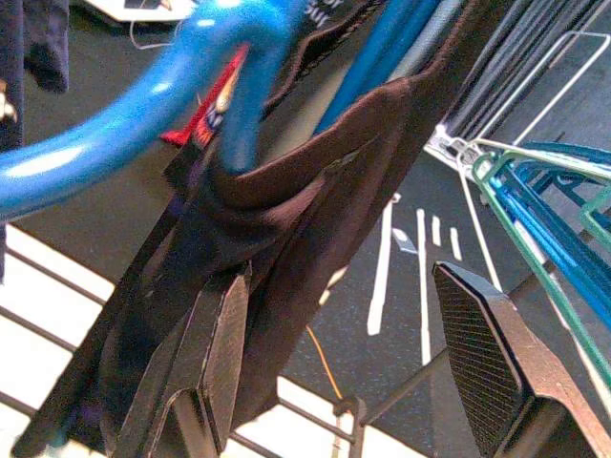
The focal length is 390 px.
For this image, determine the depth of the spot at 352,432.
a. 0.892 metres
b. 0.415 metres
a.
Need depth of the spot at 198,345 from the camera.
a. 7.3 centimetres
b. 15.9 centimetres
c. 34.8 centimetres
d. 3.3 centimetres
a.
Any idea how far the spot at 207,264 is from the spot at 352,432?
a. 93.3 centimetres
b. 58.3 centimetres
a.
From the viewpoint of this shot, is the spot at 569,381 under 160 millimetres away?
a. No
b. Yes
b.
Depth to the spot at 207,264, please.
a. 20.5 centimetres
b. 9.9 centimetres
b.
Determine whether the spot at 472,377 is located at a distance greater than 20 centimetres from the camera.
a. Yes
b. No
b.
